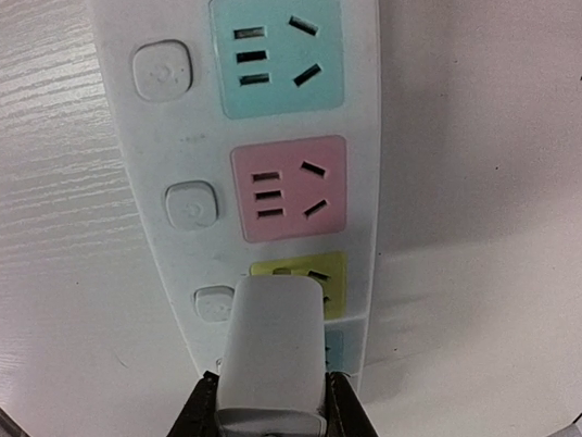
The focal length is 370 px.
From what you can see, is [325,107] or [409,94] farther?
[409,94]

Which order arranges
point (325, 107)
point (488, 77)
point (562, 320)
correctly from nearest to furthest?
point (325, 107) < point (488, 77) < point (562, 320)

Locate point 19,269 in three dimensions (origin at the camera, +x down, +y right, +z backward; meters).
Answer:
(0.026, -0.134, -0.150)

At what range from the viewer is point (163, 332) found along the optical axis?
7.11 inches

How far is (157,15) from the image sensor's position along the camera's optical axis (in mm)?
81

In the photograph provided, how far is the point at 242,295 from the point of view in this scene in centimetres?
10.6

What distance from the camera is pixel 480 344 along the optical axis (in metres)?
0.228

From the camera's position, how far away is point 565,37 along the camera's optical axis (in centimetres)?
12.4

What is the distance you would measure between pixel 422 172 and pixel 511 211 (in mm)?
63

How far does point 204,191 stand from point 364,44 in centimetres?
6.2

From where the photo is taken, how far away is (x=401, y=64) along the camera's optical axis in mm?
125

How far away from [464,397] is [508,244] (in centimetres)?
16.7

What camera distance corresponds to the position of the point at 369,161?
0.111m

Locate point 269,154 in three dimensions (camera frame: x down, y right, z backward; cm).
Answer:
(-1.8, -0.6, -10.5)

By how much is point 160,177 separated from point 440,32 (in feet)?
0.366

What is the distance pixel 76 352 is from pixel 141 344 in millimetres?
46

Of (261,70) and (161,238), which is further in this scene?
(161,238)

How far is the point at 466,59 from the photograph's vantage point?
0.126m

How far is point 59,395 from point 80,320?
96mm

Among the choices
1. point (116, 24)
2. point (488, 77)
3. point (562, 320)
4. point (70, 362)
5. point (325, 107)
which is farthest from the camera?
point (562, 320)

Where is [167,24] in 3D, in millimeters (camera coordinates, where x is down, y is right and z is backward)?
(-49, -31, -82)

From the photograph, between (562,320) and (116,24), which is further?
(562,320)

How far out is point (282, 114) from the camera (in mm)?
99
